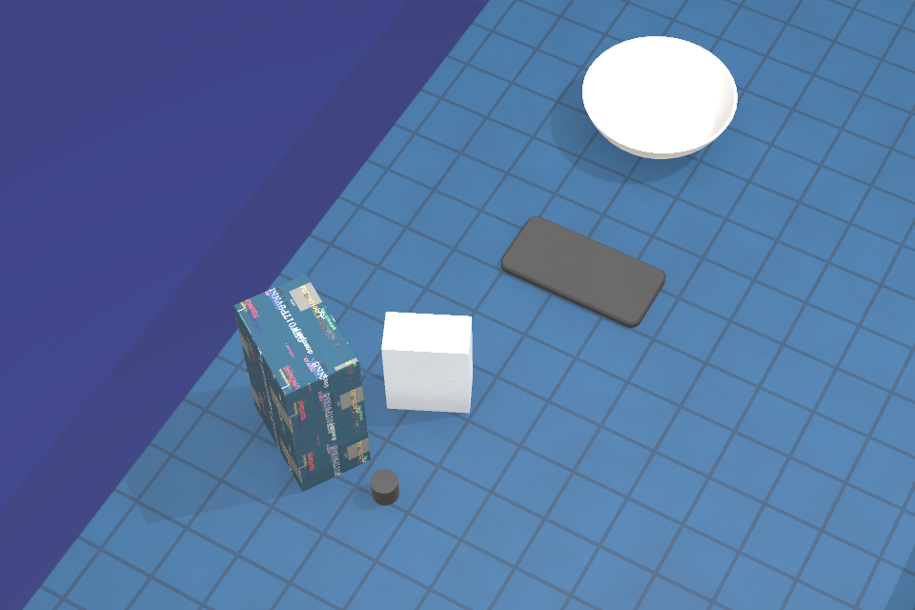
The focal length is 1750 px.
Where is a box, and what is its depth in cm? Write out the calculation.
Pixel: (427, 361)
Edge pixels: (382, 360), (472, 364)
Size in the image = √((472 - 382)² + (364 - 360)²) = 90 px
Actual size ≈ 7.5 cm
Depth = focal length · actual size / size in the image = 1750 · 7.5 / 90 = 145.8 cm
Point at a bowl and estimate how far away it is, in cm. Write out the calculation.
Pixel: (660, 96)
Edge pixels: (582, 97), (737, 97)
Size in the image = 737 - 582 = 155 px
Actual size ≈ 14.7 cm
Depth = focal length · actual size / size in the image = 1750 · 14.7 / 155 = 166.0 cm
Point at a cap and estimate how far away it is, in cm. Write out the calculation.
Pixel: (384, 486)
Edge pixels: (384, 469), (384, 504)
Size in the image = 504 - 469 = 35 px
Actual size ≈ 2.9 cm
Depth = focal length · actual size / size in the image = 1750 · 2.9 / 35 = 145.0 cm
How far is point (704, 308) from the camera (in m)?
1.578
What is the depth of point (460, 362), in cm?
145.2
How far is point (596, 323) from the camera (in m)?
1.570
